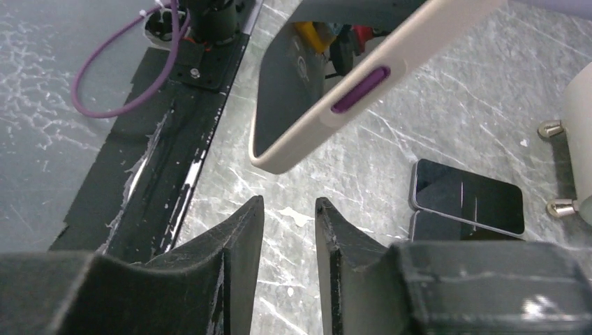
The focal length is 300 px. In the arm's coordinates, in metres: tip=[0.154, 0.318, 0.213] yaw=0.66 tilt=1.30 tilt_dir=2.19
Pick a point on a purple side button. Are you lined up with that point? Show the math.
Purple side button: pixel (379, 75)
Going straight down, the gripper lands at: (289, 204)
Offset right in the picture ≈ 0.014 m
Offset up in the picture ≈ 0.007 m
Picture right, in the arm's axes = (cos(yaw), sin(yaw)) = (cos(0.66), sin(0.66)) = (0.790, 0.613)
Picture up, in the arm's axes = (-sin(yaw), cos(yaw)) = (-0.613, 0.790)
Move = offset right × picture right + offset up × picture up = 0.014 × (0.790, 0.613) + 0.007 × (-0.613, 0.790) = (0.007, 0.014) m
Goal = tip + move = (0.154, 0.318) + (0.007, 0.014) = (0.161, 0.332) m
Distance to move = √(0.007² + 0.014²) = 0.016 m
Lined up (within 0.02 m)? 0.016 < 0.02, so yes
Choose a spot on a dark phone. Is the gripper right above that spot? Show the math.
Dark phone: pixel (434, 227)
Going straight down, the gripper lands at: (289, 204)
Offset right in the picture ≈ 0.194 m
Offset up in the picture ≈ 0.039 m (measured in the arm's xy plane; from this camera angle, the point appears below the landing spot)
Picture right, in the arm's axes = (cos(yaw), sin(yaw)) = (cos(0.66), sin(0.66)) = (0.790, 0.613)
Picture up, in the arm's axes = (-sin(yaw), cos(yaw)) = (-0.613, 0.790)
Move = offset right × picture right + offset up × picture up = 0.194 × (0.790, 0.613) + 0.039 × (-0.613, 0.790) = (0.129, 0.150) m
Goal = tip + move = (0.154, 0.318) + (0.129, 0.150) = (0.283, 0.468) m
Distance to move = √(0.129² + 0.150²) = 0.198 m
Lined up (within 0.02 m)? 0.198 ≥ 0.02, so no
